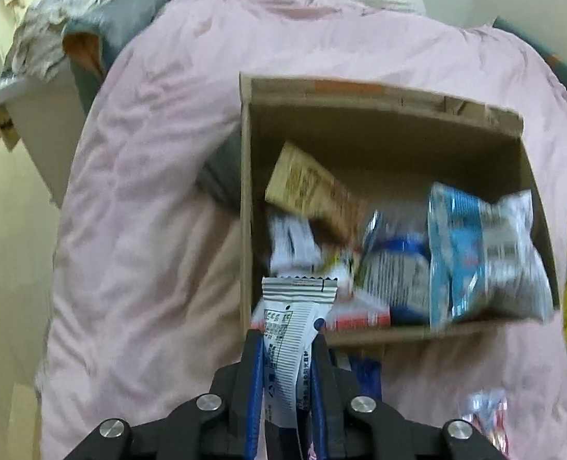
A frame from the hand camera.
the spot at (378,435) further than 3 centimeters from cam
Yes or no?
Yes

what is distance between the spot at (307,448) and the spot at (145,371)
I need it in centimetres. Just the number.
19.0

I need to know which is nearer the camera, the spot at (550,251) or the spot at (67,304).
spot at (550,251)

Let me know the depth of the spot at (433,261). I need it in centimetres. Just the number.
23.8

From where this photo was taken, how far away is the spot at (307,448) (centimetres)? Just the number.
8.9

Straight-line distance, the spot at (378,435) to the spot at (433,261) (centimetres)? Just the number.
20.4

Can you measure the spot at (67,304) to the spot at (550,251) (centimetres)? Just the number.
47.9

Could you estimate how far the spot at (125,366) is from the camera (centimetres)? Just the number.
22.4

